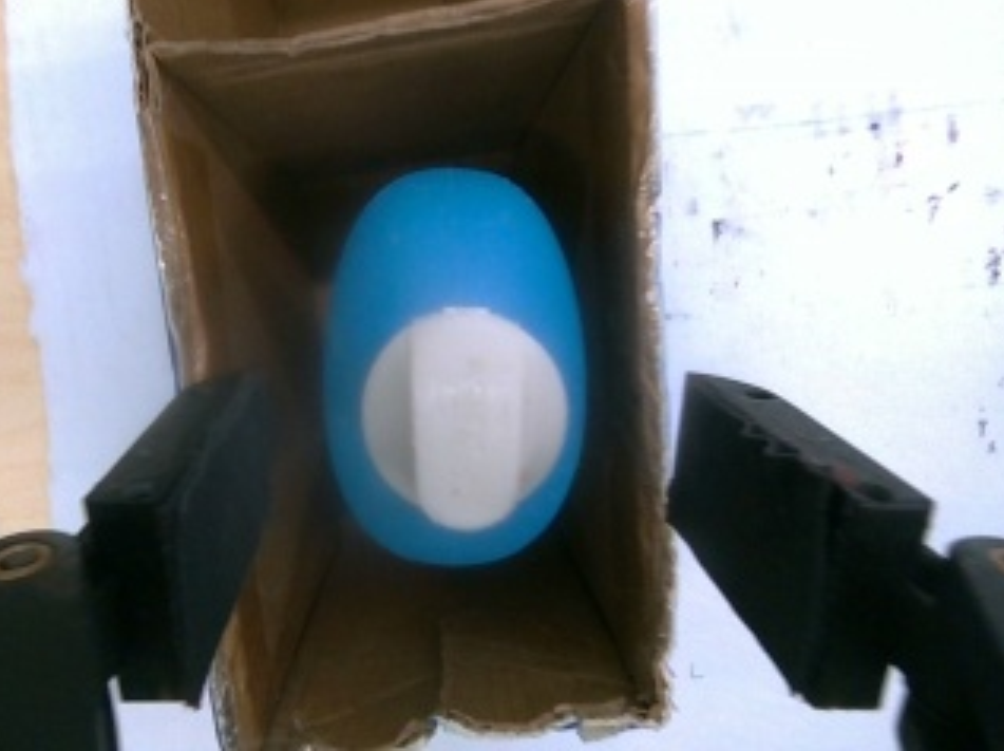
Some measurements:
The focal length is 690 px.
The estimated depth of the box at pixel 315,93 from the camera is 16.8 centimeters.
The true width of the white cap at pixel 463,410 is 3.2 centimeters.
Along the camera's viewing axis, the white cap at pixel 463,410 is 10.2 centimeters out.
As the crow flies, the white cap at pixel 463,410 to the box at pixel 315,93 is 10.4 centimeters.
